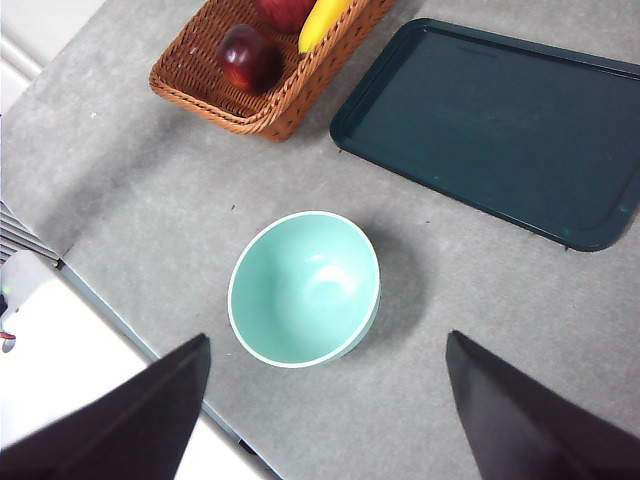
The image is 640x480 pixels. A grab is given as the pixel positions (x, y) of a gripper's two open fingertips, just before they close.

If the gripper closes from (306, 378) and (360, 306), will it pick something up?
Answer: No

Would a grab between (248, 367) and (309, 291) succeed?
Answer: Yes

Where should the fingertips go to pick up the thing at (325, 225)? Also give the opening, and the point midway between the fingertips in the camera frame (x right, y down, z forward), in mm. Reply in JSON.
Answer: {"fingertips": [[252, 363], [306, 296]], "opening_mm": 64, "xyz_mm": [-37, 69, 343]}

